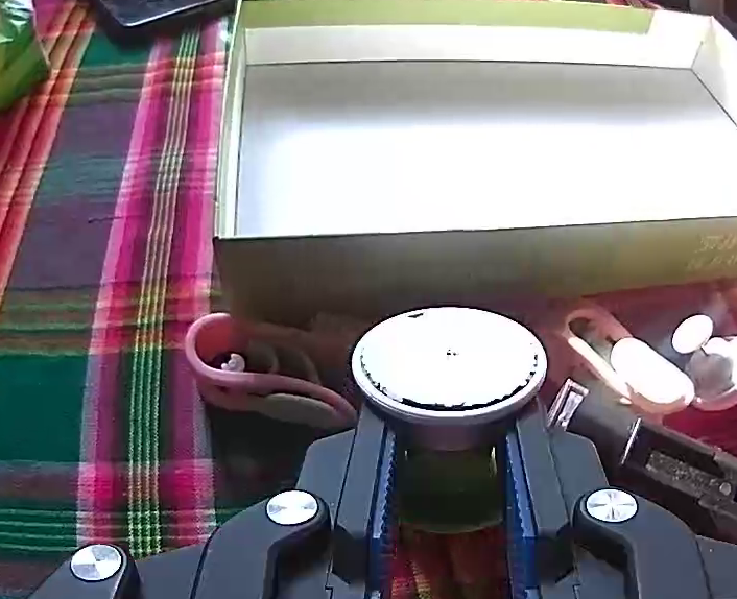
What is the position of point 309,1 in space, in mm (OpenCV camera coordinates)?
(-28, -129, 260)

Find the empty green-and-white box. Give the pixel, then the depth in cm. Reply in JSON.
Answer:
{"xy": [521, 240], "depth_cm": 17.9}

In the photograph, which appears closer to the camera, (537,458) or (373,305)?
(537,458)

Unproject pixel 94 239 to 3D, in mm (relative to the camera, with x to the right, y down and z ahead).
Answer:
(-99, -19, 215)

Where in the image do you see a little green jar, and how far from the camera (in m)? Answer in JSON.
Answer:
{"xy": [448, 485], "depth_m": 0.109}

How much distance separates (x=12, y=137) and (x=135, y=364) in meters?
0.138

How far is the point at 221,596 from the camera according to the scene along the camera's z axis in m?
0.067

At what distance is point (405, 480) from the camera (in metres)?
0.107

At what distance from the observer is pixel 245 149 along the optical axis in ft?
0.801

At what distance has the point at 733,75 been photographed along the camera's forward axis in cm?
27.1

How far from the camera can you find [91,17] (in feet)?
1.024

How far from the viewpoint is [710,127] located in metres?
0.274

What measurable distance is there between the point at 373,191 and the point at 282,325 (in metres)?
0.078

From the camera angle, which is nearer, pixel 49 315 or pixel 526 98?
pixel 49 315

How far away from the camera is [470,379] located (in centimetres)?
10.7

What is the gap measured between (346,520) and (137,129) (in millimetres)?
219

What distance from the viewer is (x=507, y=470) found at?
0.307 ft

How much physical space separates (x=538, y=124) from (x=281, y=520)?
22.7cm

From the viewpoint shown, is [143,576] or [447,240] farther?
[447,240]
